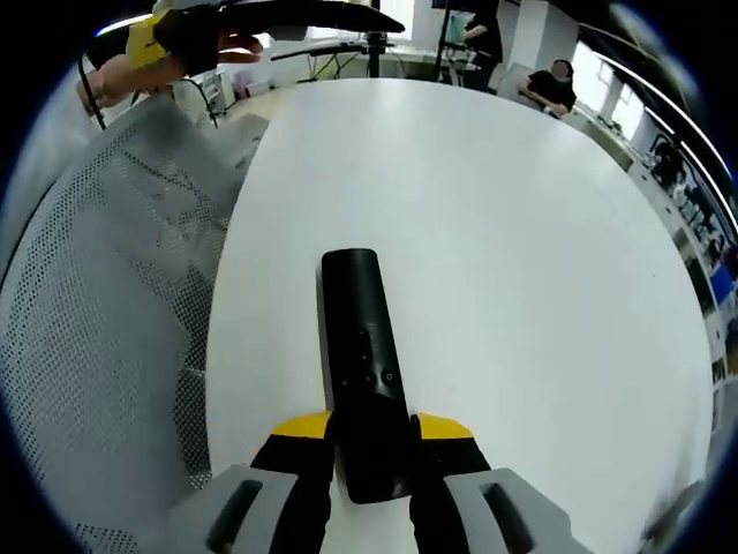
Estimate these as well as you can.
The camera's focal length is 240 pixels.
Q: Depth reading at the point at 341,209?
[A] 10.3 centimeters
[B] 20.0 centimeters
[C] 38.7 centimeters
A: [B] 20.0 centimeters
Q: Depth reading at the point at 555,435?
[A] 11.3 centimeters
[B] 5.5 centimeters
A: [A] 11.3 centimeters
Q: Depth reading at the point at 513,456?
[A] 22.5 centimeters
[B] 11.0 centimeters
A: [B] 11.0 centimeters
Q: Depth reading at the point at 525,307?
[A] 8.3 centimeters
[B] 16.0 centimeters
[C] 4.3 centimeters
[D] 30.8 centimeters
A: [B] 16.0 centimeters
